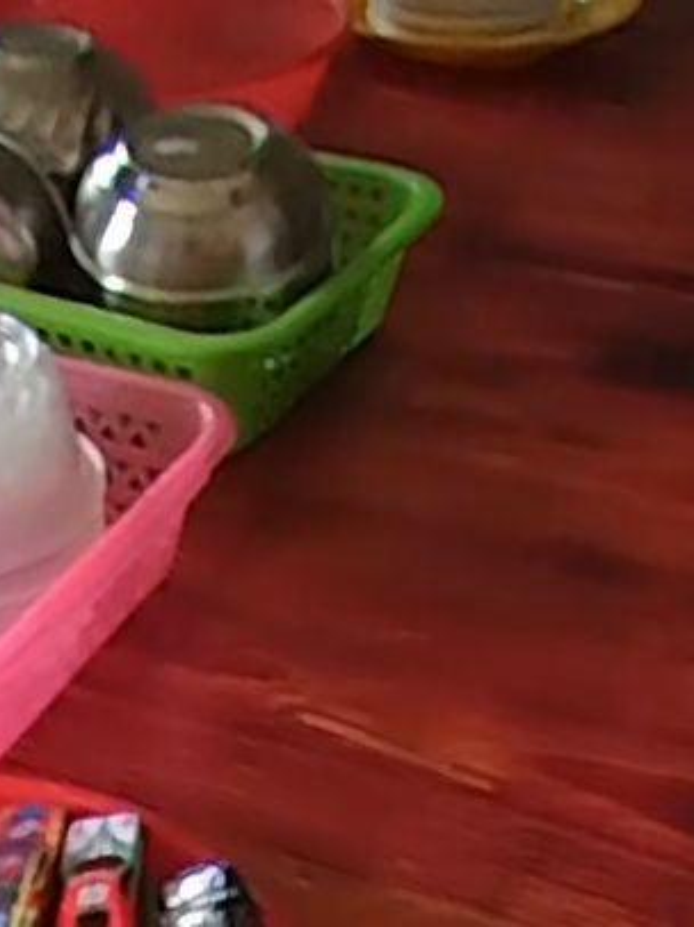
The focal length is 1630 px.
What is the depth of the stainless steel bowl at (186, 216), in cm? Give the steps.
Endpoints: (73, 218), (333, 218)
Physical span ≈ 12.2 cm
Span in pixels = 333 − 73 = 260 px
Distance = focal length × physical span / span in pixels = 1630 × 12.2 / 260 = 76.5 cm
